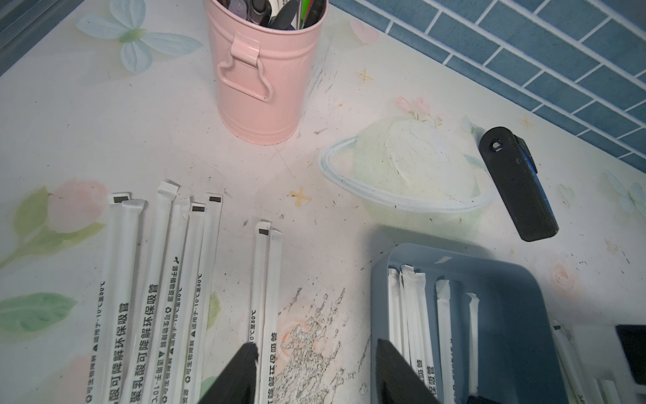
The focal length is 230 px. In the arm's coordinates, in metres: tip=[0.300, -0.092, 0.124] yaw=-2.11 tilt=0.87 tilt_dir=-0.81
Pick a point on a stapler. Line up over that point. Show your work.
Stapler: at (517, 189)
Where the gripper would land: (276, 325)
Error right in the image ~ 0.326 m
Error up in the image ~ 0.158 m
Image right, in the arm's axes = (cos(yaw), sin(yaw)) = (cos(-2.11), sin(-2.11)) = (-0.513, -0.858)
Image up, in the arm's axes = (-sin(yaw), cos(yaw)) = (0.858, -0.513)
Move = error right * image right + error up * image up = 0.326 * (-0.513, -0.858) + 0.158 * (0.858, -0.513) = (-0.032, -0.361) m
Target = tip + move = (0.300, -0.092) + (-0.032, -0.361) = (0.268, -0.453) m
Distance to move = sqrt((-0.032)**2 + (-0.361)**2) = 0.362 m
Lined up already (within 0.02 m)? 0.362 >= 0.02, so no
